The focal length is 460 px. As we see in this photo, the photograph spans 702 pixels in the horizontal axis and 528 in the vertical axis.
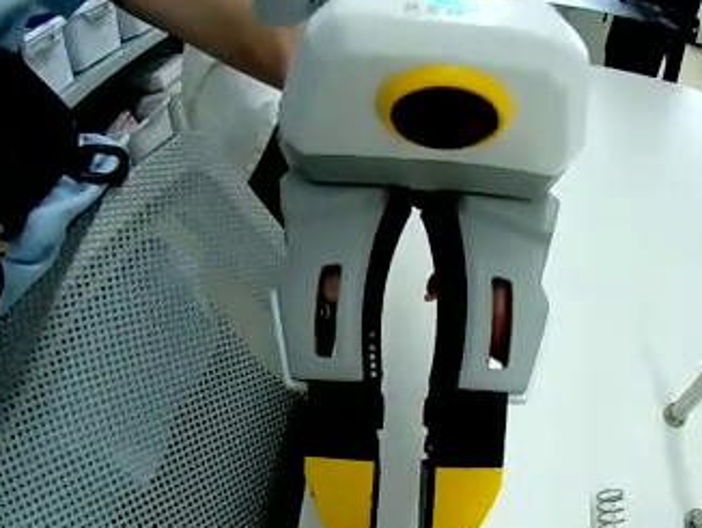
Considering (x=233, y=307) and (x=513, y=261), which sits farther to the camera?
(x=233, y=307)

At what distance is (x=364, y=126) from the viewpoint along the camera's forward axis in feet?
0.333

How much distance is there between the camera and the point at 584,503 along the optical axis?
0.634 ft

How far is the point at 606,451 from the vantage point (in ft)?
0.695

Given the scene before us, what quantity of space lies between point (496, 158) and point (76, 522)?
0.212m

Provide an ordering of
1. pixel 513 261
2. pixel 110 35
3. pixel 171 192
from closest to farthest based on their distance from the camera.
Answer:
pixel 513 261 → pixel 171 192 → pixel 110 35

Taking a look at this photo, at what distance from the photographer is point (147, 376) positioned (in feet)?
0.679

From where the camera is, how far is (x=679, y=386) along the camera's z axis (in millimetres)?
231

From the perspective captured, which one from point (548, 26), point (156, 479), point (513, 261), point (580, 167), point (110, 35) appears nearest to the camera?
point (548, 26)

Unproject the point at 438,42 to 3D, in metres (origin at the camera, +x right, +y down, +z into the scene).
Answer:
(0.015, -0.042, 0.076)

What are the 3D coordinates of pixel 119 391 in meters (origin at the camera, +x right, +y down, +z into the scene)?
(-0.112, 0.055, 0.191)

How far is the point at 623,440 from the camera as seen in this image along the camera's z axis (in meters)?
0.214

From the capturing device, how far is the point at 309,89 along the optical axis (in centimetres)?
9.4

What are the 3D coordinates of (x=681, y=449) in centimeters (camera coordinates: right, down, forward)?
(19.7, 10.2, 20.2)

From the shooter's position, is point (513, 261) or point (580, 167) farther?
point (580, 167)

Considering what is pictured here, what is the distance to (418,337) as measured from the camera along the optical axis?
11.26 inches

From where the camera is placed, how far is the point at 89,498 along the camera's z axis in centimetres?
16.0

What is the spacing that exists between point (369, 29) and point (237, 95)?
3.030 feet

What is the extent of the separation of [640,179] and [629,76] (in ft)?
1.183

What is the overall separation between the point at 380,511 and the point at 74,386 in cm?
16.4

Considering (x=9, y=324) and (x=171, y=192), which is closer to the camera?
(x=9, y=324)

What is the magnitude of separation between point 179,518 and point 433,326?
19.3 centimetres

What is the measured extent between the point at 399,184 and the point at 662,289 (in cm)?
27.6
